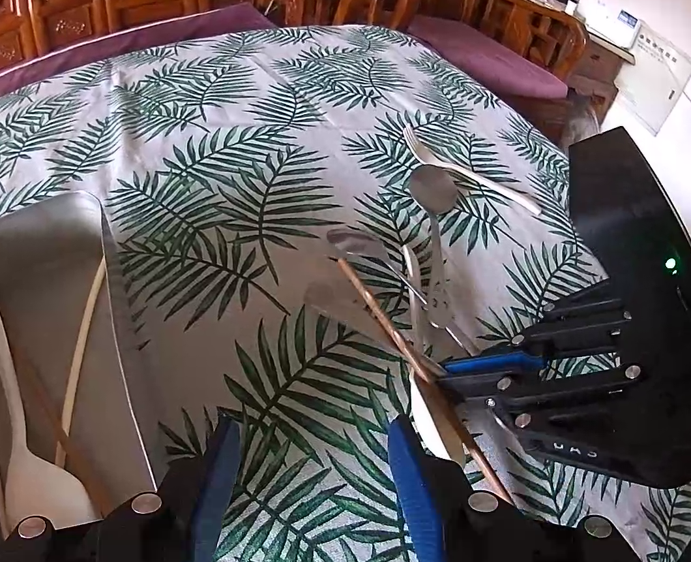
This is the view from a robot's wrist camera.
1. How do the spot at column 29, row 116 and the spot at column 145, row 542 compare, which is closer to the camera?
The spot at column 145, row 542.
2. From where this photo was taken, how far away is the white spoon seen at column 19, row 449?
13.8 centimeters.
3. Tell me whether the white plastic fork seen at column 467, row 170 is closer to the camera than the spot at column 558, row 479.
No.
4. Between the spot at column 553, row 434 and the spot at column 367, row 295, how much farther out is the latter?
11.1 centimeters.
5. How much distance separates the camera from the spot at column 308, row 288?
24.9 centimeters.
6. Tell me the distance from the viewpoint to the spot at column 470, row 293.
27.1 centimeters.
